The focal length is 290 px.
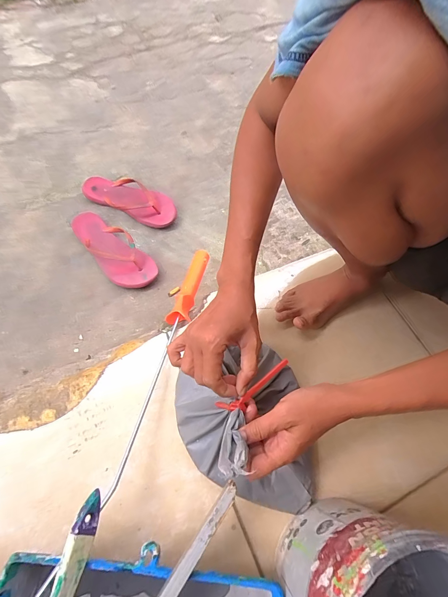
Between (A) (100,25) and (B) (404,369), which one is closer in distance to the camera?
(B) (404,369)

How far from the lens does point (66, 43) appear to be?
3.260 ft

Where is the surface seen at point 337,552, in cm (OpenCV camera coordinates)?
(10.2, 22.8, 25.8)

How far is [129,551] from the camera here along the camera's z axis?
1.185 ft

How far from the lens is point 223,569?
35.7 cm

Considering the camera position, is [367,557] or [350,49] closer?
[350,49]

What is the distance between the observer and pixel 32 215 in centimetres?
70.0

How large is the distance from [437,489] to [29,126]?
119.8 cm

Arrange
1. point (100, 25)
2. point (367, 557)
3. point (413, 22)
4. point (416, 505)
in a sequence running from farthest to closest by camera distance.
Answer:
point (100, 25), point (416, 505), point (367, 557), point (413, 22)

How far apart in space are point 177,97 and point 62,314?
803 mm

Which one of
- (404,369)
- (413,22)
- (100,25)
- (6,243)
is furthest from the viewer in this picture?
(100,25)

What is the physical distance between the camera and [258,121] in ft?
1.099

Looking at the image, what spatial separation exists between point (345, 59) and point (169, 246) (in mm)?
571

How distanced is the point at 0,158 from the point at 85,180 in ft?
0.809

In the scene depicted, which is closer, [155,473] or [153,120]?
[155,473]

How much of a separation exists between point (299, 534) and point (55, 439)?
0.345 metres

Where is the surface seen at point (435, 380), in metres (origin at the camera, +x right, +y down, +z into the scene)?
(0.203, 0.079, 0.275)

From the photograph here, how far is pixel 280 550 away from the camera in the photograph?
35.2 centimetres

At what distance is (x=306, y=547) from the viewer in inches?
11.99

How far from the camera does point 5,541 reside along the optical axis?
1.178 feet

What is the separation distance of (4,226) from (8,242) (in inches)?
2.09

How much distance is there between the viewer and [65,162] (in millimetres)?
771

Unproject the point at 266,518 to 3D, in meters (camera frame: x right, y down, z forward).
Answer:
(0.056, 0.294, 0.383)
